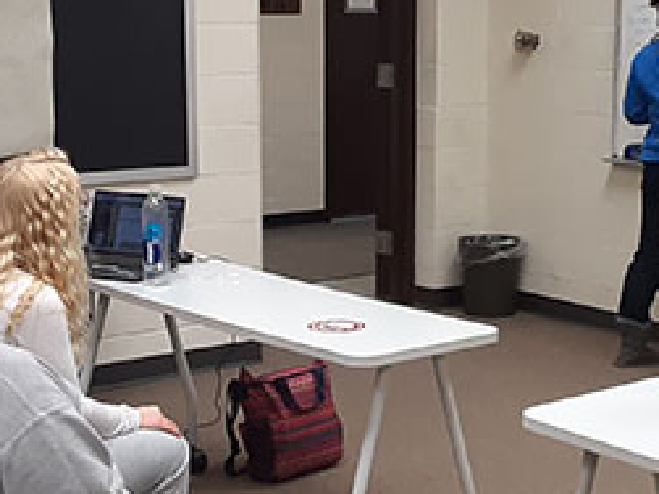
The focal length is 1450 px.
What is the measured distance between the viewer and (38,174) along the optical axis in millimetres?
3059

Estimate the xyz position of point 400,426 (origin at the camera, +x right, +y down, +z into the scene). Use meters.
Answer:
(0.24, 0.59, 4.76)

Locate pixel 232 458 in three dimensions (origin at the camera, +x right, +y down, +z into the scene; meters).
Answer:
(-0.29, 0.63, 4.37)

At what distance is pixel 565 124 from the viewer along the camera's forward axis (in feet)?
20.5

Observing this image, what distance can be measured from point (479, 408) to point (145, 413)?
2314mm

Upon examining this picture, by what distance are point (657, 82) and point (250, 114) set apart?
5.01 feet

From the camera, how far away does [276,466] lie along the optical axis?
4.22 m

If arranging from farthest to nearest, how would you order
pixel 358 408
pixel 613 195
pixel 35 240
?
pixel 613 195 > pixel 358 408 > pixel 35 240

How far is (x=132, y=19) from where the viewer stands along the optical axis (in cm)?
516

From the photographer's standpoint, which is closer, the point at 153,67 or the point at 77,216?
the point at 77,216

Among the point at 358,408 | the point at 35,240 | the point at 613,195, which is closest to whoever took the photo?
the point at 35,240

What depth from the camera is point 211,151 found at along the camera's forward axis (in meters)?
5.42

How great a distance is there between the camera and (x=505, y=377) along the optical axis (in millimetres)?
5412

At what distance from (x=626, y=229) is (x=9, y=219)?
3546 millimetres

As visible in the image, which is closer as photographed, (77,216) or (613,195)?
(77,216)

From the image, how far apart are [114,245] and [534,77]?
9.27 ft

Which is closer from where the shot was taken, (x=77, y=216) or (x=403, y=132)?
(x=77, y=216)

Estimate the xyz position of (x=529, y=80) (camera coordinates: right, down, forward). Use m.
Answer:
(0.89, -0.74, 6.41)

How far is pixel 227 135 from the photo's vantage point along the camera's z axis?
545 centimetres

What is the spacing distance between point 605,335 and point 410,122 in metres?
1.33

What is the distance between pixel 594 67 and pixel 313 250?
239 cm

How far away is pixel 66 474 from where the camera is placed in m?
1.82

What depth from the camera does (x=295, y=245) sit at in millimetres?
8112
